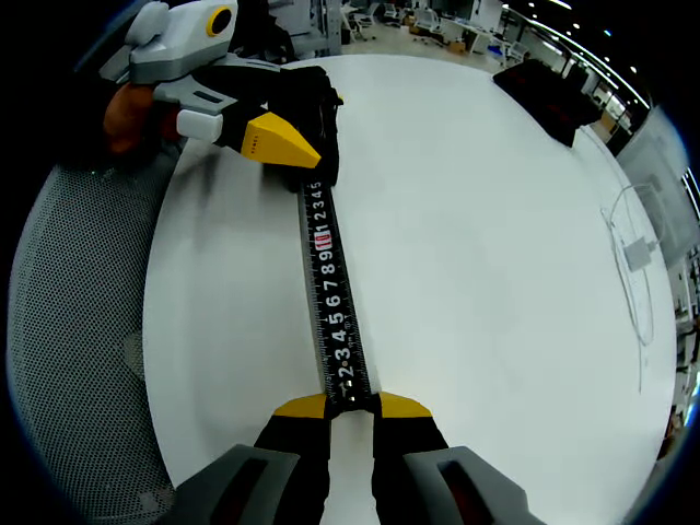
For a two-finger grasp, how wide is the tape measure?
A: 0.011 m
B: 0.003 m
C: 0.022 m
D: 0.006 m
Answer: C
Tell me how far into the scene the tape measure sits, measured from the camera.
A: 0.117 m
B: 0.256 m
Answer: A
